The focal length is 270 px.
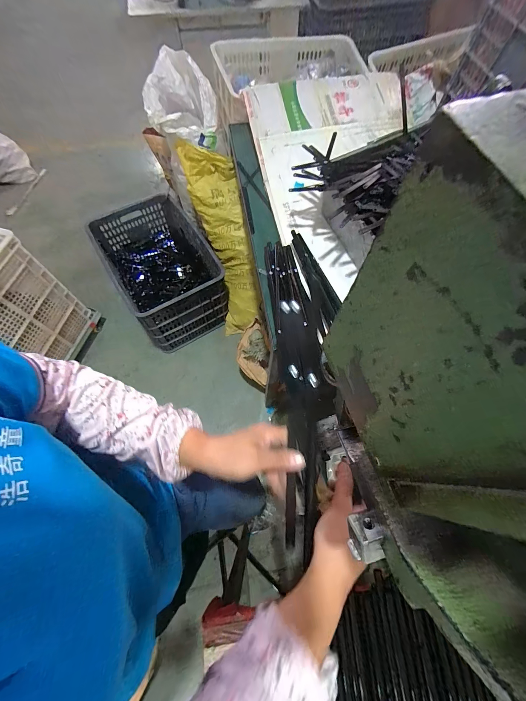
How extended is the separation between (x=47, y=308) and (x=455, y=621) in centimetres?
155.2

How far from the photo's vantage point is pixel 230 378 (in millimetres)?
1489

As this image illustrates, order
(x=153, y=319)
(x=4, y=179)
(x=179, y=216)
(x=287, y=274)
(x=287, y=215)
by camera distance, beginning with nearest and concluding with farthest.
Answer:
(x=287, y=274), (x=287, y=215), (x=153, y=319), (x=179, y=216), (x=4, y=179)

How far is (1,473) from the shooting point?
0.179 meters

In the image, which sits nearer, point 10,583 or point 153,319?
point 10,583

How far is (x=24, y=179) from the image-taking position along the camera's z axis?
6.696 ft

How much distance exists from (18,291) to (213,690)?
1.392 m

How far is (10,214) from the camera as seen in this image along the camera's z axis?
194.4 centimetres

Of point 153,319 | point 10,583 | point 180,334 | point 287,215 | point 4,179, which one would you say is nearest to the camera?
point 10,583

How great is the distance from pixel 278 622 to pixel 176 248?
172.1cm

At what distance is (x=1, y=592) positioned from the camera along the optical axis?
157mm

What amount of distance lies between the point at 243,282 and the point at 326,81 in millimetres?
939

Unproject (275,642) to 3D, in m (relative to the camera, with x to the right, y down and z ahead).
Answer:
(0.011, 0.264, 0.238)

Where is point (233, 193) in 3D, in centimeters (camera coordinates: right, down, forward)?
(-14.2, -73.8, 129.3)

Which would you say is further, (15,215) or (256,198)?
(15,215)

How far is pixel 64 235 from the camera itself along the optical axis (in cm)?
211.1

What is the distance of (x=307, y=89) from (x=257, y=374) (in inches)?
51.57

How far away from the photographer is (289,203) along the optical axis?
37.57 inches

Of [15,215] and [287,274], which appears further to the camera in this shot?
[15,215]

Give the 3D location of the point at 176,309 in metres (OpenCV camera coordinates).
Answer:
(-0.401, -0.185, 1.255)

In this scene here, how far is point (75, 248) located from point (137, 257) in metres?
0.945

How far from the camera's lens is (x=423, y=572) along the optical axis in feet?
0.421

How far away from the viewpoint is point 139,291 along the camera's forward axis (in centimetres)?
141.6
